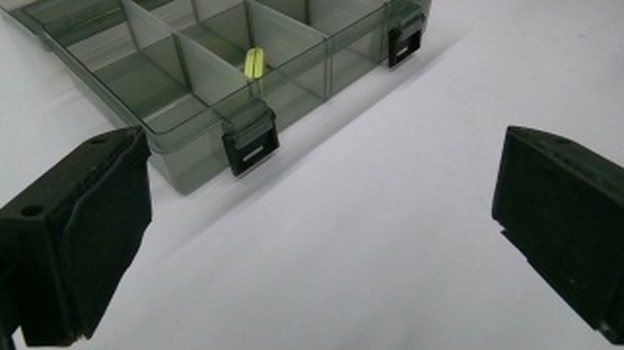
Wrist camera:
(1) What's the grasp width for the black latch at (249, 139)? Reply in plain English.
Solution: The breadth of the black latch at (249, 139) is about 0.027 m.
